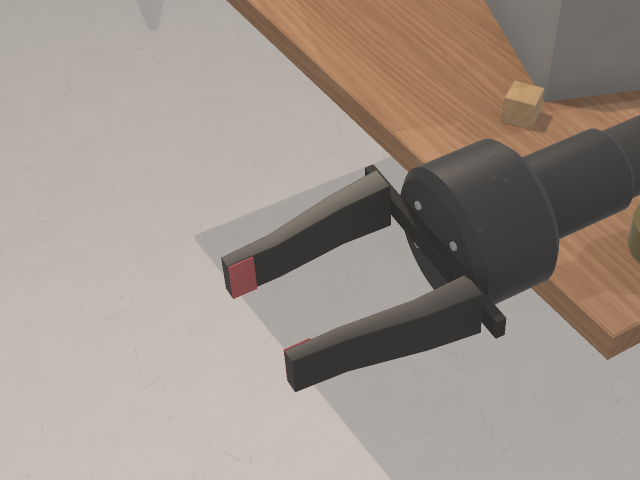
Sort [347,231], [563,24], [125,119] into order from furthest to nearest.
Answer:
1. [125,119]
2. [563,24]
3. [347,231]

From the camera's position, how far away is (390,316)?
0.593 m

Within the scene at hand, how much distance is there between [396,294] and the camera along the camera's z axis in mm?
1891

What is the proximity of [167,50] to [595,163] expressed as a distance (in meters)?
1.794

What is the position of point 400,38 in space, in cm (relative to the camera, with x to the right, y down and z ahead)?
(8.4, -21.0, 128.9)

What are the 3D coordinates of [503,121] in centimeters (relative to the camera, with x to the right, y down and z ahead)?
(17.6, -11.4, 118.5)

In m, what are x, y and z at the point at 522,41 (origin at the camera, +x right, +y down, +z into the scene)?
(0.205, -0.201, 1.249)

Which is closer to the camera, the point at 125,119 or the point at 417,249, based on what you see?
the point at 417,249

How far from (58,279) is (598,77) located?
99.4 centimetres

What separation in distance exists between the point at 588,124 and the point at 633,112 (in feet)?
0.168

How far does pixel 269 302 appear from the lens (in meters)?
1.874

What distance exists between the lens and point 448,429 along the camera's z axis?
170.2 centimetres

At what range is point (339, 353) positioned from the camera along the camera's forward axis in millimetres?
590

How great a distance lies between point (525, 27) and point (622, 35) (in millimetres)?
102

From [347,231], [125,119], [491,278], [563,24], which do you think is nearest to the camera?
[491,278]

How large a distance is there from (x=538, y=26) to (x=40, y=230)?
3.420 ft

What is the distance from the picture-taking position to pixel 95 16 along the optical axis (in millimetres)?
2439

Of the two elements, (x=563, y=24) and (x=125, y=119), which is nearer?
(x=563, y=24)

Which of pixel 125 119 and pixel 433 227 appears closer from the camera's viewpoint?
pixel 433 227

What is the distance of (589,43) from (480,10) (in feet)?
0.613

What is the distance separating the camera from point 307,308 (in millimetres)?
1866

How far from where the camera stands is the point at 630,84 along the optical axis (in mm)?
1222

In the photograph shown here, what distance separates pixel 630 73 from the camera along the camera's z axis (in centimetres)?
121.2
